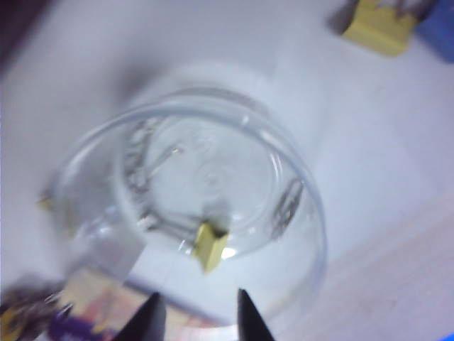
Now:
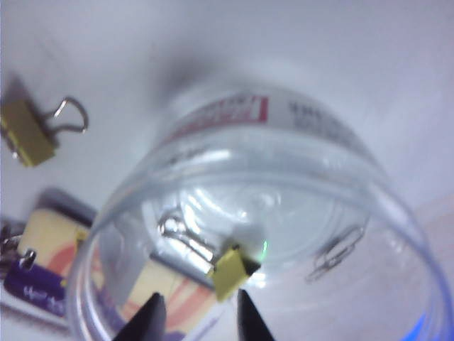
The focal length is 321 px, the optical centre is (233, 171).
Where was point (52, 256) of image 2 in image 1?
[87, 306]
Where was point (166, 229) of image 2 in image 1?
moved
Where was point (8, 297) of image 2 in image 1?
out of view
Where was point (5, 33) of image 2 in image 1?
[51, 145]
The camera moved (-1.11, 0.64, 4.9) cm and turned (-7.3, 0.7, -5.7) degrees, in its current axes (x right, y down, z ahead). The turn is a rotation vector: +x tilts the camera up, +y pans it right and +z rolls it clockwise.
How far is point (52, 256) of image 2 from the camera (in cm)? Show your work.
Same point in image 1: (87, 306)
Lens distortion: small
Corrected for the turn = (87, 306) rotated by (7.3, -0.7, 5.7) degrees = (78, 246)
Shift in x = 78 - 52 = 26 px
Pixels from centre = 78 - 233 = -155 px
Depth = (focal length × move right - pixels from centre × move ahead) / shift = (321 × (-1.11) - (-155) × 4.9) / 26 = (-356.31 - (-759.5)) / 26 = 403.19 / 26 = 15.5 cm
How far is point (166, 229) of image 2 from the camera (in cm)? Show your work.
Same point in image 1: it moved, so can't triangulate
Depth by eye ≈ 15.3 cm
